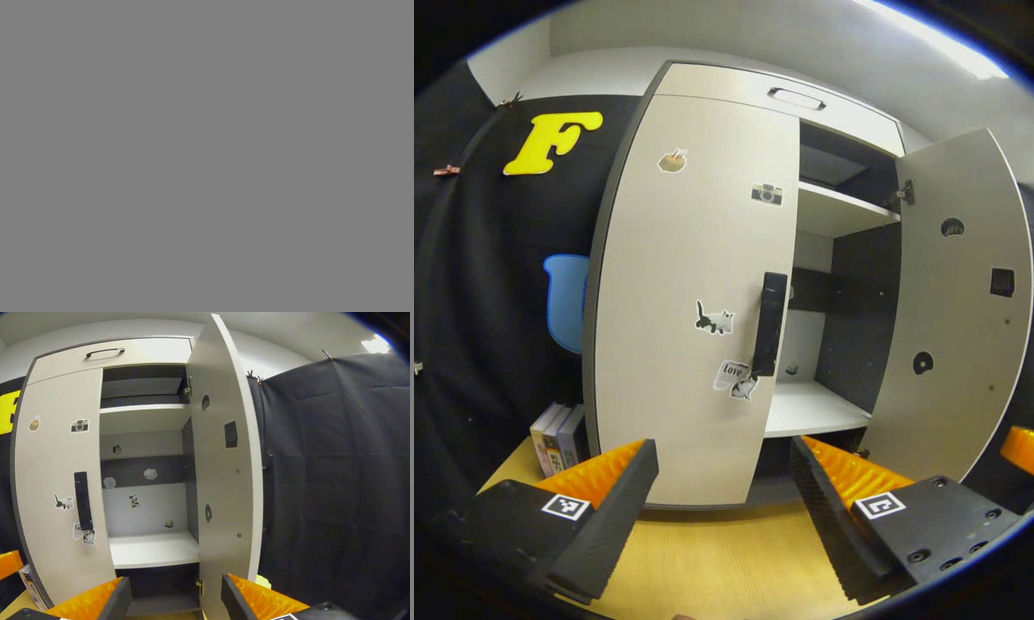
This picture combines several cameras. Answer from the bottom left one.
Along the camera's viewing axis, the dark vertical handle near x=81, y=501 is 0.334 m out.
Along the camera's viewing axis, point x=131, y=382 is 0.571 m out.
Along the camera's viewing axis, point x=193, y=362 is 0.404 m out.
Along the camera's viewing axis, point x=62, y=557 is 0.321 m out.
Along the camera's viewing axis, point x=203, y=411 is 0.374 m out.
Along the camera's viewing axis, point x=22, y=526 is 0.289 m out.
